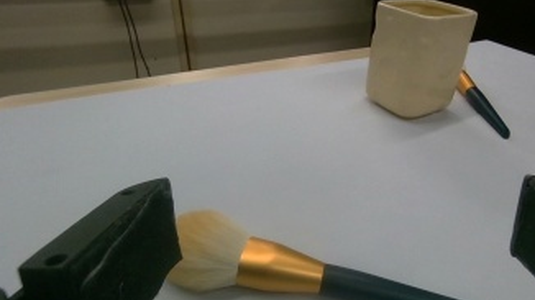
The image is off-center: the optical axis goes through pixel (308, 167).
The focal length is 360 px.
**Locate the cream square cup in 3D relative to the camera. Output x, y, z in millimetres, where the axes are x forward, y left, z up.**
(346, -107, 108)

